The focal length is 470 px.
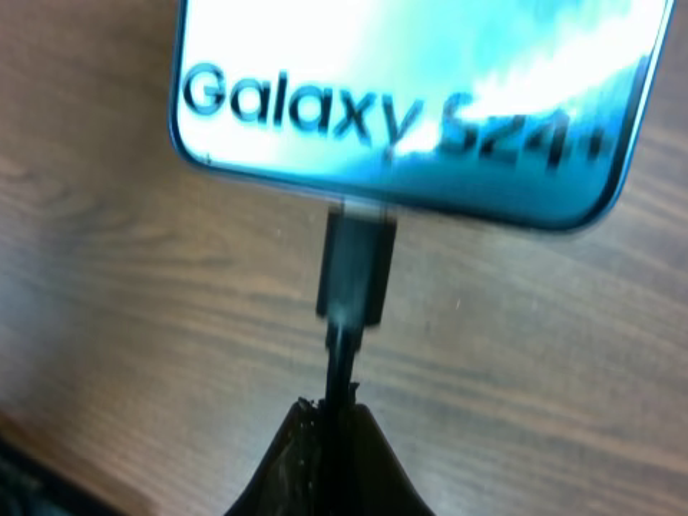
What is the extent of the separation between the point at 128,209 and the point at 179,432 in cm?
16.2

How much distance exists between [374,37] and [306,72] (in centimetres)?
1.2

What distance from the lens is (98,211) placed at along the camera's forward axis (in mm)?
341

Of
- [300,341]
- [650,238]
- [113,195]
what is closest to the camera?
[650,238]

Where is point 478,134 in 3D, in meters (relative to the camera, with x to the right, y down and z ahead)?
(0.020, -0.018, 0.068)

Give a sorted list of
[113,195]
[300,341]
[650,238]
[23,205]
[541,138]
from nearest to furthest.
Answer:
1. [541,138]
2. [650,238]
3. [300,341]
4. [113,195]
5. [23,205]

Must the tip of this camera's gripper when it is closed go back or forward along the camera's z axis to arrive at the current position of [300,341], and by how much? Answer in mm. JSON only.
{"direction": "forward", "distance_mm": 207}

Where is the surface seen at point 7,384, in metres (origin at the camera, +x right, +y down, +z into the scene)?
(-0.267, 0.101, 0.366)

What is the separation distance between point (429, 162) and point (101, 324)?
13.34 inches

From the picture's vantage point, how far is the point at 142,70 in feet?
1.08

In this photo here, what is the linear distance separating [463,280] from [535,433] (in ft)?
0.32

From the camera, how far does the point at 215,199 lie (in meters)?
0.32

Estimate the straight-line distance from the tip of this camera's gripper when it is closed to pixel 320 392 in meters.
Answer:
0.21

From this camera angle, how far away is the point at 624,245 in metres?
0.25

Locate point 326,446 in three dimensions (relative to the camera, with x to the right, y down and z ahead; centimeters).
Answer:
(-0.3, 3.0, 7.5)

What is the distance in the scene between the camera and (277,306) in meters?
0.31

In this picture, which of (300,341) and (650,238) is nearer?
(650,238)

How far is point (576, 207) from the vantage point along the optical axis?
0.07m

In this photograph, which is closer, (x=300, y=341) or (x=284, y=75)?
(x=284, y=75)

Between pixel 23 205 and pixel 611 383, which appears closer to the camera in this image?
pixel 611 383

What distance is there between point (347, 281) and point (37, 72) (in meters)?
0.39

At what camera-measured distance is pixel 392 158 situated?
2.82 inches

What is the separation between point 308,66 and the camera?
0.236ft

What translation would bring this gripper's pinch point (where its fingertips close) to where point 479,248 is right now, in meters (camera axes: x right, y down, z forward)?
(0.080, -0.040, 0.178)

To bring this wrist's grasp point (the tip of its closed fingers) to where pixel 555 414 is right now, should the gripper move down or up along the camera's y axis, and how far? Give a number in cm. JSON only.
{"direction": "down", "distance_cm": 5.5}

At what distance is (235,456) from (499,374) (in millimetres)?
182

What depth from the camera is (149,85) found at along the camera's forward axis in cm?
32.7
